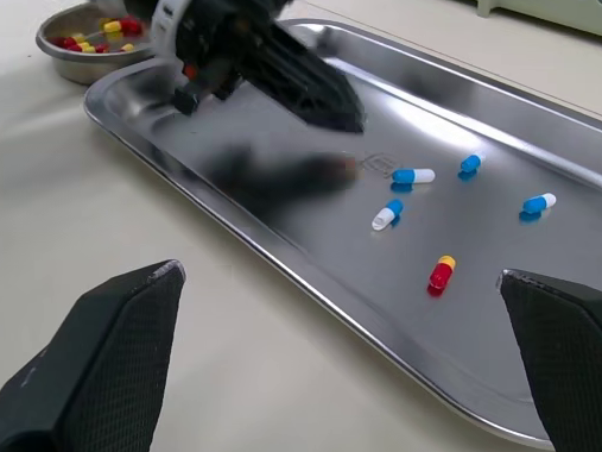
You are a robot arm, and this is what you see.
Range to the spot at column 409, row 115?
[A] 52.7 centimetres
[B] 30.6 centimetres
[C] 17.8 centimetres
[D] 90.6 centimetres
B
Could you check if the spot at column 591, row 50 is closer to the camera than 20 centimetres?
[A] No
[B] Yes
A
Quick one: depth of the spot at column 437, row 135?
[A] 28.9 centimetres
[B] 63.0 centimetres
A
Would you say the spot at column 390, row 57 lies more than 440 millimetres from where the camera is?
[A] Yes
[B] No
B
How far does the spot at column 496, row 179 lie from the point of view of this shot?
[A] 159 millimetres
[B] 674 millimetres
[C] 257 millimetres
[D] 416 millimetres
C
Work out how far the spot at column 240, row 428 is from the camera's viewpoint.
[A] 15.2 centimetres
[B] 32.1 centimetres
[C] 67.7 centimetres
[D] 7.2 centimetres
A
